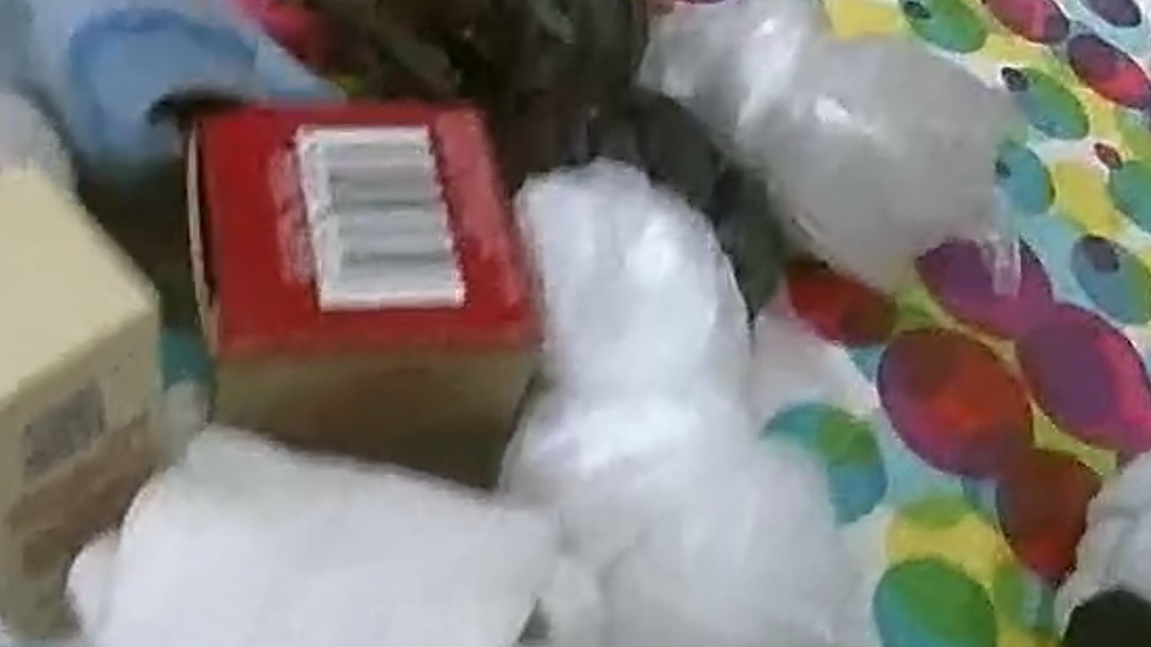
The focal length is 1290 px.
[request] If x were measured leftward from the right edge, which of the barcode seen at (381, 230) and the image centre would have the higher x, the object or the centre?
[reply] The object.
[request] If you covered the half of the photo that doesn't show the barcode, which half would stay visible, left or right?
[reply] Left.
